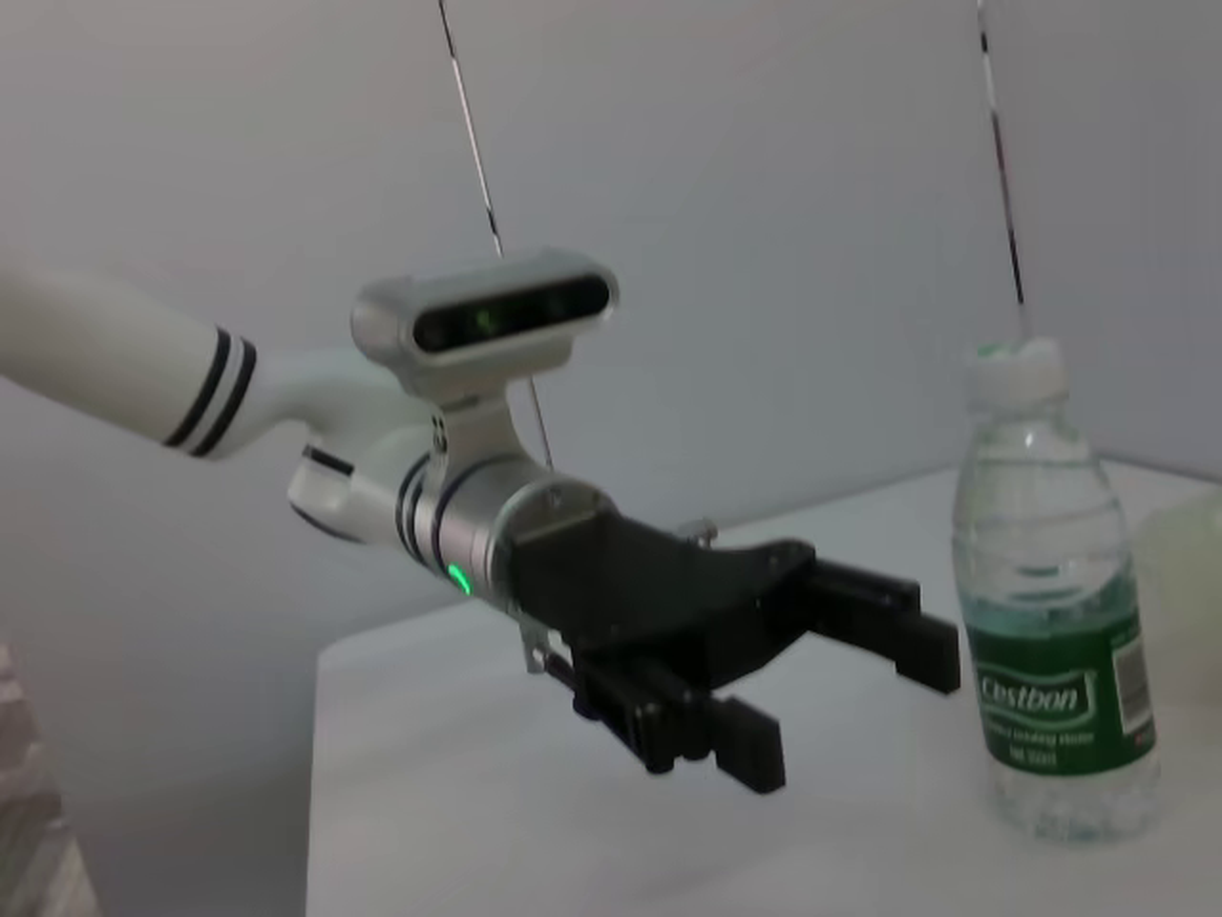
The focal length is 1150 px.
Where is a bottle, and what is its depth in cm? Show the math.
Pixel: (1054, 631)
Opposite edges: (1006, 345), (1090, 839)
Size in pixels = √((1090 − 1006)² + (839 − 345)²) = 501 px
True size ≈ 17.5 cm
Depth = focal length × true size ÷ size in pixels = 1150 × 17.5 ÷ 501 = 40.2 cm
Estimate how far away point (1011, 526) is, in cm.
39.4
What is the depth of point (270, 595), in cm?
83.0
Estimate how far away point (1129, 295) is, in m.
0.796
